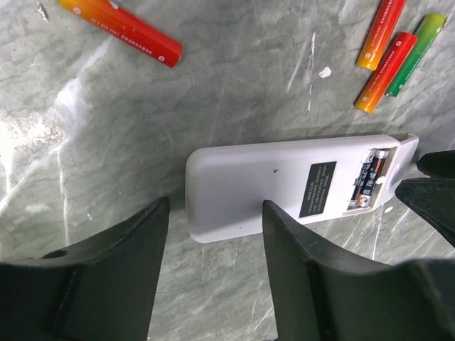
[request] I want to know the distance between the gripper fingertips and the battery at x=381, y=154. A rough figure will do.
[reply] 11 cm in a straight line.
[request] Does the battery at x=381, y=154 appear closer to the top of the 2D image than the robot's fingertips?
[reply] Yes.
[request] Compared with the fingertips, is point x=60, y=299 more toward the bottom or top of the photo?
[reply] Point x=60, y=299 is nearer the bottom of the photo than the fingertips.
